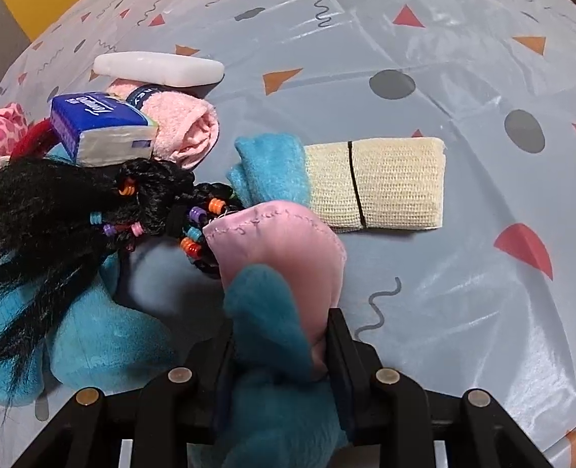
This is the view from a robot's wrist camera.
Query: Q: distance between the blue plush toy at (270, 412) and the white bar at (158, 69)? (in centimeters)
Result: Roughly 20.7 cm.
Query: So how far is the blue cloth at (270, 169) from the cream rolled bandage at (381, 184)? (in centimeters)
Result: Roughly 4.8 cm.
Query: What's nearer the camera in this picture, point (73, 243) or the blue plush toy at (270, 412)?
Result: The blue plush toy at (270, 412).
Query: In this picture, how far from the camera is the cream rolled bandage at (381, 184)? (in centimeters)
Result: Roughly 12.9 cm.
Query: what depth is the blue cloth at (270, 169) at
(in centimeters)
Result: Roughly 12.9 cm.
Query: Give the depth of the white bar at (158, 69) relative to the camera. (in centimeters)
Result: Roughly 17.6 cm.
